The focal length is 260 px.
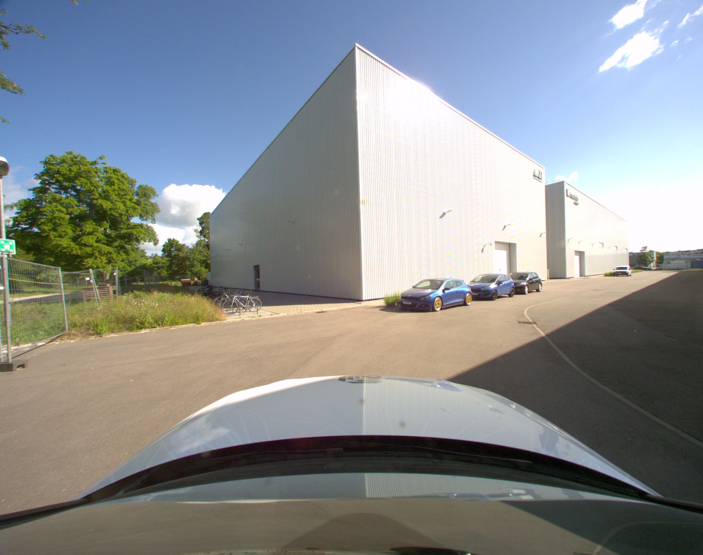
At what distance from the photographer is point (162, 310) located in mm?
9525

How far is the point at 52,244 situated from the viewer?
30.9 meters

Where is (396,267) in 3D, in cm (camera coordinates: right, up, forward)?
(251, 51, 1654)

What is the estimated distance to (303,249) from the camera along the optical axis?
20.4 metres

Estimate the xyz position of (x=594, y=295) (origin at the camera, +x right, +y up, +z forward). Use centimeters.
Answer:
(1434, -114, 1586)

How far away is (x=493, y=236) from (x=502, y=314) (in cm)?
1674

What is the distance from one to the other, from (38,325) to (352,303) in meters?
11.8

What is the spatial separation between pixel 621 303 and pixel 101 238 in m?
50.5

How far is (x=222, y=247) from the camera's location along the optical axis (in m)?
43.6

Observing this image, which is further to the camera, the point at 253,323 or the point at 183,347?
the point at 253,323

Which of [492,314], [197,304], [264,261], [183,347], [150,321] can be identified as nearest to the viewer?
[183,347]

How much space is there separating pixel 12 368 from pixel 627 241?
107 metres

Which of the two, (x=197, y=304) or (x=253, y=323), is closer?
(x=253, y=323)

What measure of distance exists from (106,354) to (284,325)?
4.18 meters

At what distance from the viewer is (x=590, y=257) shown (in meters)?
47.0

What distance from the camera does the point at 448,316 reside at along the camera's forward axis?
389 inches

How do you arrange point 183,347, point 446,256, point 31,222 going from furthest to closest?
point 31,222, point 446,256, point 183,347

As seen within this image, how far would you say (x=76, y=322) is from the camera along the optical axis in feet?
25.6

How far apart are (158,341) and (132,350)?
3.21 ft

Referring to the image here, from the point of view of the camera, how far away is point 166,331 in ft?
28.3

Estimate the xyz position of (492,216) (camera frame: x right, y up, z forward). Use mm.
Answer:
(12755, 5519, 24561)

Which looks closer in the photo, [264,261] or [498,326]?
[498,326]

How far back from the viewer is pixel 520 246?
2830 centimetres
